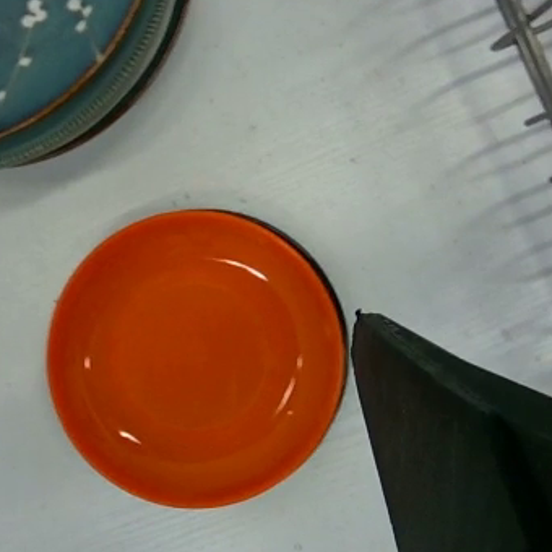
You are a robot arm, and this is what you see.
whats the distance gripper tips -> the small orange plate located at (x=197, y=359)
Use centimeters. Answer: 19.5 centimeters away.
